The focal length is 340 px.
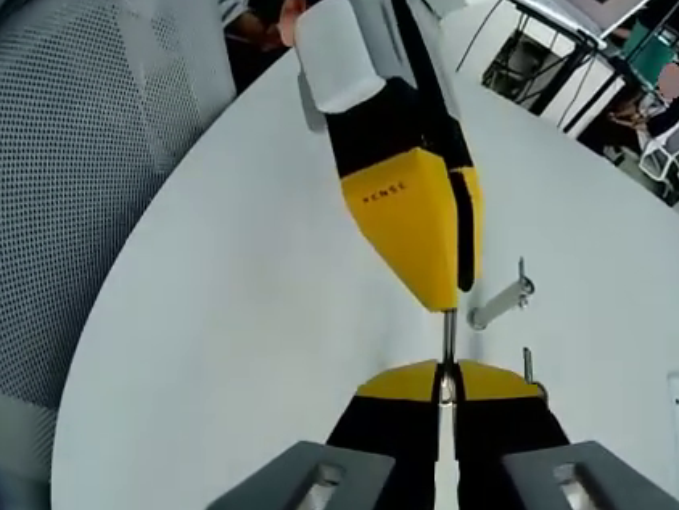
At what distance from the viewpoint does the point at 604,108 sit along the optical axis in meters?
1.56

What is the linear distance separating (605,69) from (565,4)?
135.1cm

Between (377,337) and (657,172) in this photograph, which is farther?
(657,172)

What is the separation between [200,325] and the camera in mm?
197

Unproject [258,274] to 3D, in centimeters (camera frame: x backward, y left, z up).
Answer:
(-22.5, 5.5, -1.4)

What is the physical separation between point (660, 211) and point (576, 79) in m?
1.48

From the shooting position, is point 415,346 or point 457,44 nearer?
point 415,346

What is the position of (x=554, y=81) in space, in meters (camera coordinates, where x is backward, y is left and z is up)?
(-0.634, -0.512, 0.429)

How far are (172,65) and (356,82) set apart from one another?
23.7 centimetres

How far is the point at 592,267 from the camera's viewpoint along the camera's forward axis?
1.037ft

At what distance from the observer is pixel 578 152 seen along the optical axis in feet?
1.52

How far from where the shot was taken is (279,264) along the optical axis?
0.23 m

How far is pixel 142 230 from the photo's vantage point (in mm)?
215

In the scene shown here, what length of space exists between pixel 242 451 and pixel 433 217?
0.17m

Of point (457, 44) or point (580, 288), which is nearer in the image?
point (580, 288)

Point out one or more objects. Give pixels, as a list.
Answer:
- cotter pin (448, 337)

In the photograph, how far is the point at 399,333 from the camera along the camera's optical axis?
0.748 ft

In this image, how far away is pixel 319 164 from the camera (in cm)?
28.7
